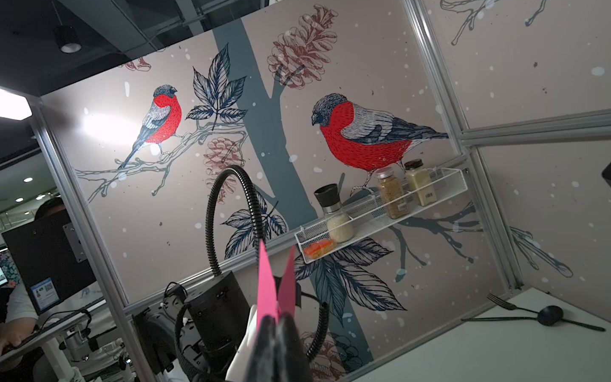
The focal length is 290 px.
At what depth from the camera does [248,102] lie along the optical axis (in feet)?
2.457

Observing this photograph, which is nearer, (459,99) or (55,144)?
(55,144)

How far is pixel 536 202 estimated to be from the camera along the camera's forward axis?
0.774 meters

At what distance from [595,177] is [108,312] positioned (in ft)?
4.081

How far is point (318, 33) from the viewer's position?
76.6 centimetres

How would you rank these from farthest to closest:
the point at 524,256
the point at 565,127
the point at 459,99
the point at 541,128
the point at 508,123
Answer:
the point at 524,256
the point at 459,99
the point at 508,123
the point at 541,128
the point at 565,127

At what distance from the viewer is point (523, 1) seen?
58.2 centimetres

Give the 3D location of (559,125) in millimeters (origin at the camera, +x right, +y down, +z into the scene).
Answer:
(467, -116, 581)

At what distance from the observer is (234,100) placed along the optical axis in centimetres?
74.1

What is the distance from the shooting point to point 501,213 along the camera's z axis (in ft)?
2.911

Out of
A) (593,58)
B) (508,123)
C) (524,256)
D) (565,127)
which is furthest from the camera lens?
(524,256)

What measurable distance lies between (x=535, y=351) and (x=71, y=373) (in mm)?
1514

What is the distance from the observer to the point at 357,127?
2.674 ft

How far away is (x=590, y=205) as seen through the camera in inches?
26.27

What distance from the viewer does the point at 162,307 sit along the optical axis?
476 mm

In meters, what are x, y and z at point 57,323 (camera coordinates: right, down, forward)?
(-0.700, 0.349, 0.764)

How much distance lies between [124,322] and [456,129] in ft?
3.314

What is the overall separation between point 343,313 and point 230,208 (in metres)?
0.422

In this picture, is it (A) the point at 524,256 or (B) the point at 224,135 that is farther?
(A) the point at 524,256

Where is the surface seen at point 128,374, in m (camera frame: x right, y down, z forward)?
(-0.719, 0.689, 1.147)

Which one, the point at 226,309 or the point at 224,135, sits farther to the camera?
the point at 224,135

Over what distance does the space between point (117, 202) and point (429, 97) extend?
2.949 feet

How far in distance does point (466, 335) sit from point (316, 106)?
25.92 inches
